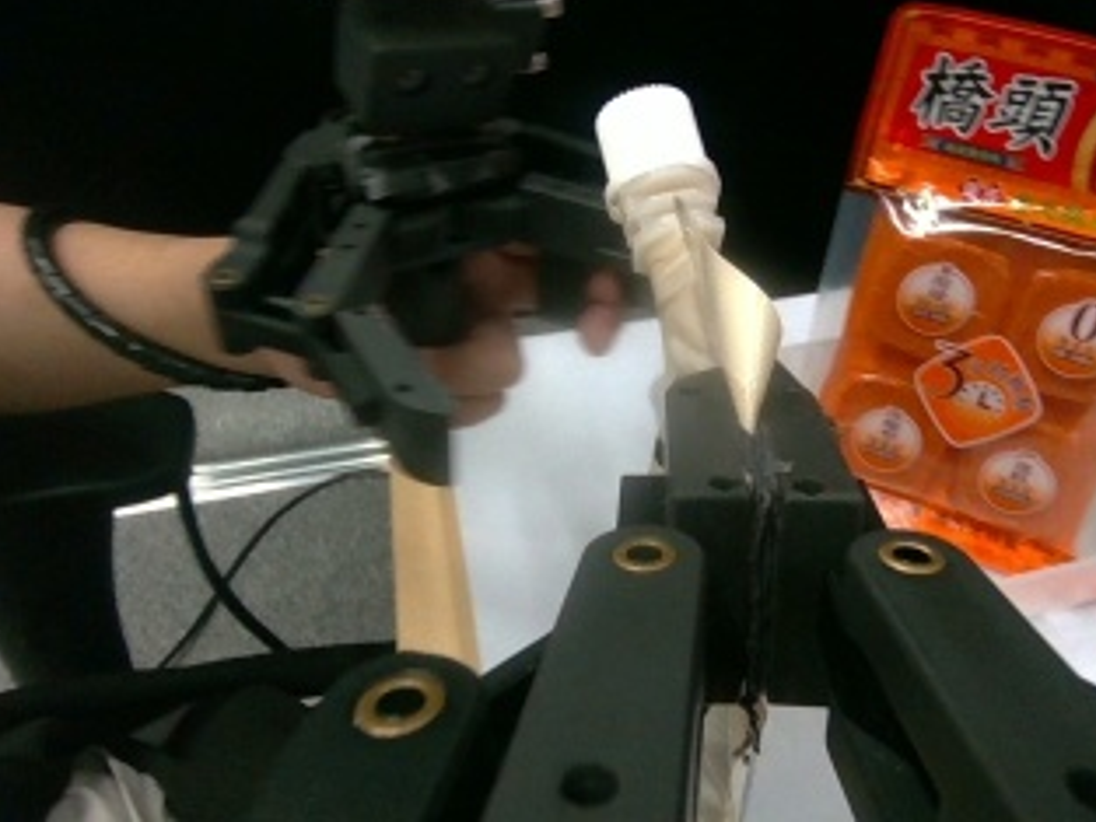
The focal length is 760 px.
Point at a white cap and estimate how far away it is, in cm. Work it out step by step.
Pixel: (649, 141)
Opposite edges: (600, 147), (695, 124)
Span in the image = √((695 - 600)² + (147 - 124)²) = 98 px
Physical span ≈ 1.5 cm
Distance = focal length · physical span / span in the image = 760 · 1.5 / 98 = 11.6 cm
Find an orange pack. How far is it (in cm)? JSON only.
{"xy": [1031, 257], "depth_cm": 35.6}
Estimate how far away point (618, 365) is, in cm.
55.5
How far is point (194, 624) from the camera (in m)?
1.157
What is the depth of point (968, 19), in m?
0.338
